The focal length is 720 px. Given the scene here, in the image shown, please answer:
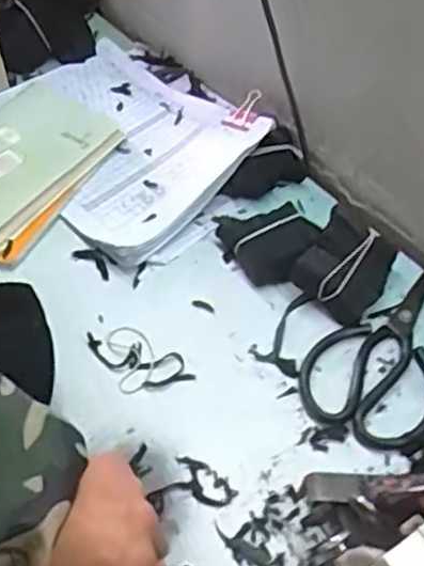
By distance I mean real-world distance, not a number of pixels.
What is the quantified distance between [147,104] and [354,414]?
0.431 meters

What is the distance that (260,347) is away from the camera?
0.617 meters

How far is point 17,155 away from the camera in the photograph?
73.7 centimetres

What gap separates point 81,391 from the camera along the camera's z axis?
0.586 metres

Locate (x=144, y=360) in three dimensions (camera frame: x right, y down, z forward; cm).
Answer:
(-5.8, 6.5, 61.0)

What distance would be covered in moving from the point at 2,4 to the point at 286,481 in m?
0.765

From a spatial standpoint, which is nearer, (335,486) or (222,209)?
(335,486)

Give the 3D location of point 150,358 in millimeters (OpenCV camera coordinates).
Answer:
(-54, 64, 612)

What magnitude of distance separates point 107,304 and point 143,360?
68mm

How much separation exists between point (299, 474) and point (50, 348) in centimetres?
23.1

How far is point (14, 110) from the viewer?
0.791 meters

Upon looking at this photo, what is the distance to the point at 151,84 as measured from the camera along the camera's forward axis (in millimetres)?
839

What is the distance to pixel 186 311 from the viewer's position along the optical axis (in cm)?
64.2

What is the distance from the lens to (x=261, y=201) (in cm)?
71.9

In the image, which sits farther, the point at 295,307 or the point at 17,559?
the point at 295,307

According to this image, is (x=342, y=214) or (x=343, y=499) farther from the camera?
(x=342, y=214)

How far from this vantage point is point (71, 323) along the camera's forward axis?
24.58 inches

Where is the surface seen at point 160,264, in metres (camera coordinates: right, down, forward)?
(-0.049, -0.018, 0.674)

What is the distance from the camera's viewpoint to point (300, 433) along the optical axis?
0.569m

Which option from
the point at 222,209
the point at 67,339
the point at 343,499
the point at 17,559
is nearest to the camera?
the point at 17,559

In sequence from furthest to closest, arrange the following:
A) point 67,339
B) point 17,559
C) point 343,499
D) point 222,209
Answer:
point 222,209 → point 67,339 → point 343,499 → point 17,559

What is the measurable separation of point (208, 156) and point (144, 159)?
2.84 inches

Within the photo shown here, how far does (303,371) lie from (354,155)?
23.5cm
